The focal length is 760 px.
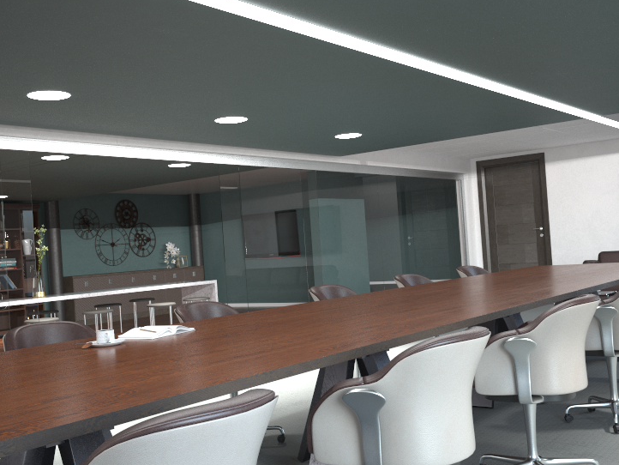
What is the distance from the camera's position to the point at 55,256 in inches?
480

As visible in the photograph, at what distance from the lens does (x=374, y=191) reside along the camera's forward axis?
9.42 m

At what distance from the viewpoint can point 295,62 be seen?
4.14 m

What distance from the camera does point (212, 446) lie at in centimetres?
129

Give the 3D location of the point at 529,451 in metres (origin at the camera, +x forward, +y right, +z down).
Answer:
(3.09, 0.89, 0.89)

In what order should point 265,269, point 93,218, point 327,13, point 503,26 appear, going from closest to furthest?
point 327,13
point 503,26
point 265,269
point 93,218

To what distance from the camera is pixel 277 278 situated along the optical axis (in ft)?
25.7

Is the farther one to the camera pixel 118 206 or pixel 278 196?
pixel 118 206

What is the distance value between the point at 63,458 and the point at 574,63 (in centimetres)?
380

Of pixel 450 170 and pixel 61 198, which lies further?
pixel 61 198

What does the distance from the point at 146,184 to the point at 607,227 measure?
6.26 metres

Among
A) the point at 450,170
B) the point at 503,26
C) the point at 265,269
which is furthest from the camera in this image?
the point at 450,170

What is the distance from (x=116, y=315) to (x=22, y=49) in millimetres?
9791

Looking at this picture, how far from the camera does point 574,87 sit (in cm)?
543

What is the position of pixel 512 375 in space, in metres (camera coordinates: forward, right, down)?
(2.94, 0.78, 0.55)

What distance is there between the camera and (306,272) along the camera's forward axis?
27.0 ft

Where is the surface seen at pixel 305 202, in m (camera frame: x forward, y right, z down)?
(8.29, -0.04, -0.33)

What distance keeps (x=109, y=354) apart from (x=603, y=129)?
7902 millimetres

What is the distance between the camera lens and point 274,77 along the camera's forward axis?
447cm

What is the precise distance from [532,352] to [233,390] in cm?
147

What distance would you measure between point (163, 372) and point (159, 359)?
30cm

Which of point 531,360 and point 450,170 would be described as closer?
point 531,360

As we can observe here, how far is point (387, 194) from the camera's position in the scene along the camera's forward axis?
9.67 meters
